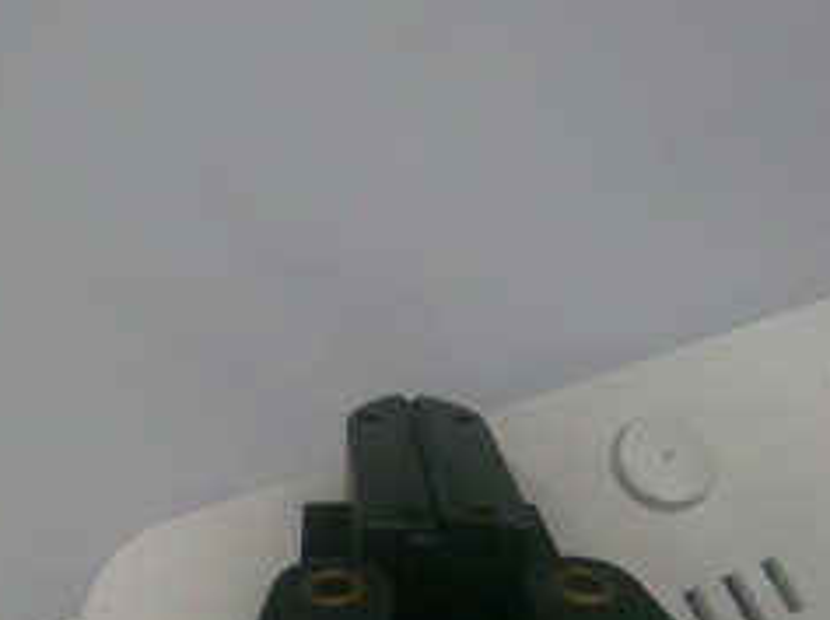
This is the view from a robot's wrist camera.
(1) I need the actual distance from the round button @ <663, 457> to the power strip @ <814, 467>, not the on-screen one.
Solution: 0.023 m
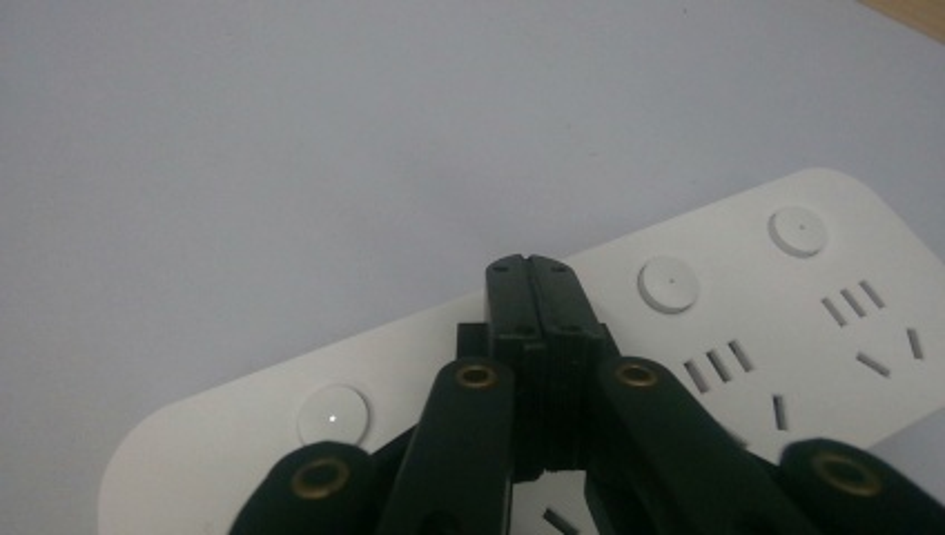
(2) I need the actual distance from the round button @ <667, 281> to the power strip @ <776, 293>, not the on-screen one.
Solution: 0.028 m
